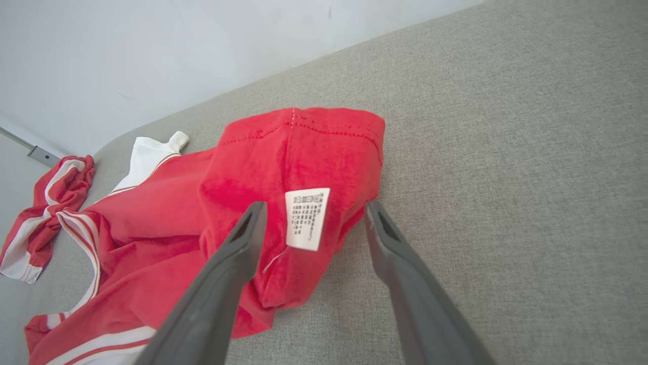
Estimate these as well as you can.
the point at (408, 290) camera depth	6.9 centimetres
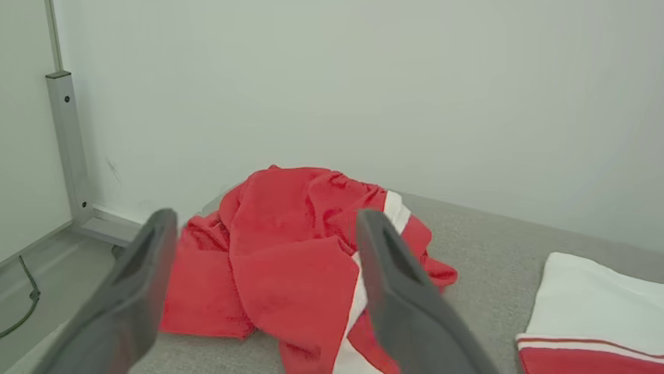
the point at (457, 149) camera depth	62.4 centimetres
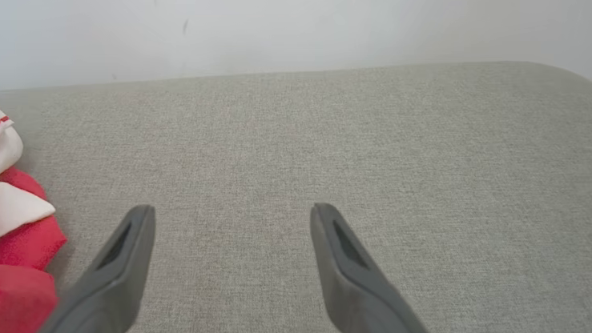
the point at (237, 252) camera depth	22.4 centimetres
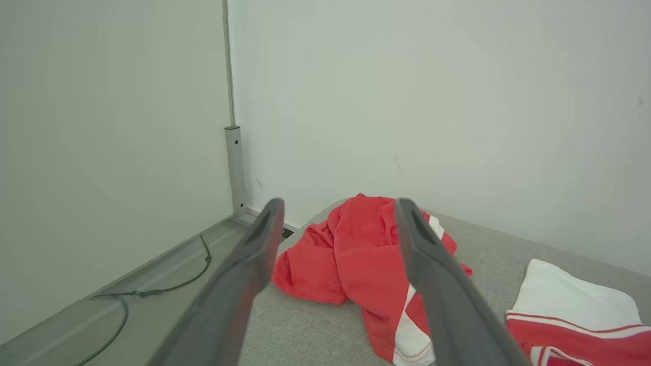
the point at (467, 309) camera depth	6.2 centimetres
